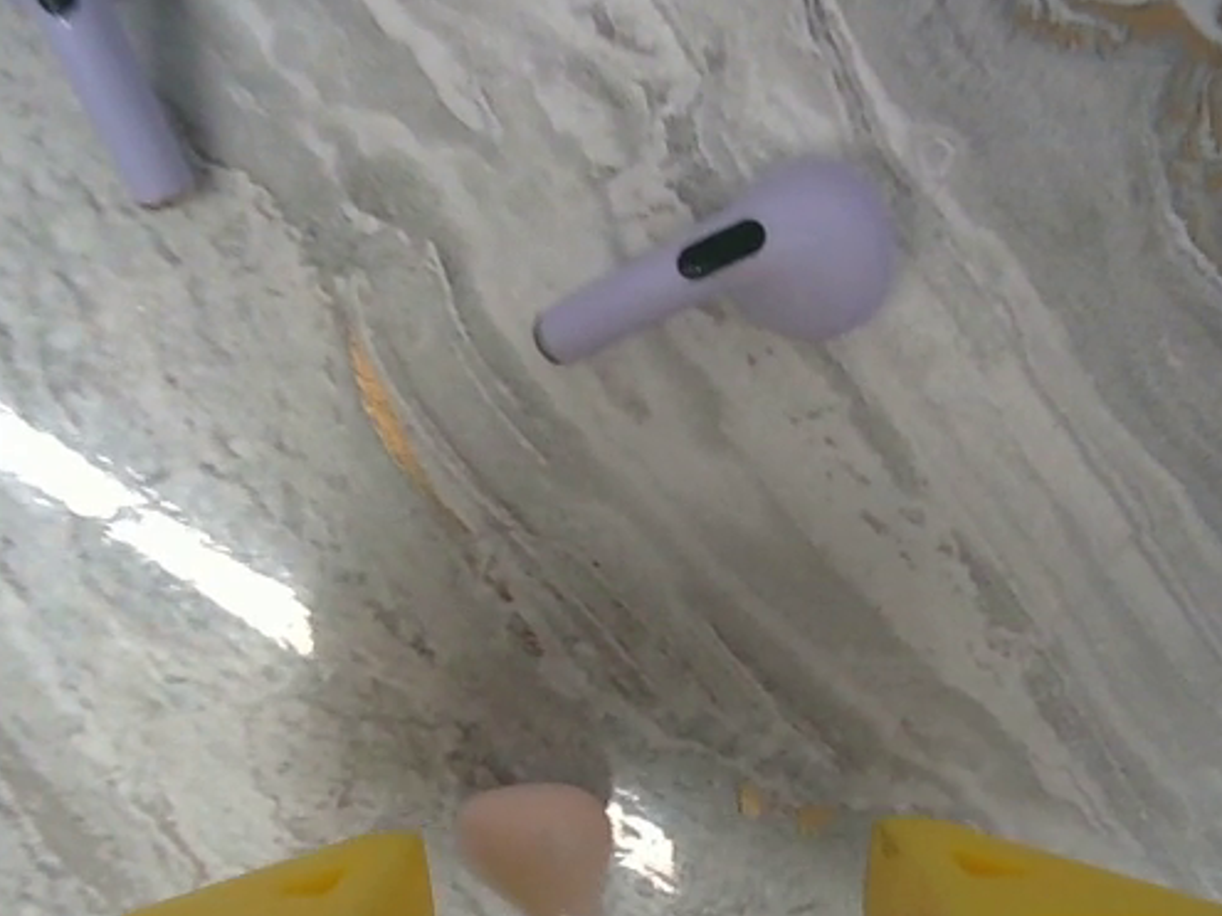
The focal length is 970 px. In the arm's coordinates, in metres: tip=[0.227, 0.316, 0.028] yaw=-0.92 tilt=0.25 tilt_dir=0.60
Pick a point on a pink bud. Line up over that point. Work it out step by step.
Pink bud: pixel (541, 870)
Where the gripper would land: (645, 798)
Error right in the picture ≈ -0.011 m
Error up in the picture ≈ -0.007 m
Picture right, in the arm's axes = (cos(yaw), sin(yaw)) = (cos(-0.92), sin(-0.92)) = (0.606, -0.796)
Picture up, in the arm's axes = (-sin(yaw), cos(yaw)) = (0.796, 0.606)
Move = error right × picture right + error up × picture up = -0.011 × (0.606, -0.796) + (-0.007) × (0.796, 0.606) = (-0.012, 0.005) m
Target = tip + move = (0.227, 0.316) + (-0.012, 0.005) = (0.215, 0.321) m
Distance to move = √((-0.012)² + 0.005²) = 0.013 m
Lined up before the move (within 0.02 m)? 0.013 < 0.02, so yes
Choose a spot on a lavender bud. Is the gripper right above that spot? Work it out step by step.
Lavender bud: pixel (734, 270)
Where the gripper would land: (645, 798)
Error right in the picture ≈ 0.008 m
Error up in the picture ≈ 0.055 m
Picture right, in the arm's axes = (cos(yaw), sin(yaw)) = (cos(-0.92), sin(-0.92)) = (0.606, -0.796)
Picture up, in the arm's axes = (-sin(yaw), cos(yaw)) = (0.796, 0.606)
Move = error right × picture right + error up × picture up = 0.008 × (0.606, -0.796) + 0.055 × (0.796, 0.606) = (0.049, 0.027) m
Target = tip + move = (0.227, 0.316) + (0.049, 0.027) = (0.276, 0.343) m
Distance to move = √(0.049² + 0.027²) = 0.056 m
Lined up (within 0.02 m)? 0.056 ≥ 0.02, so no
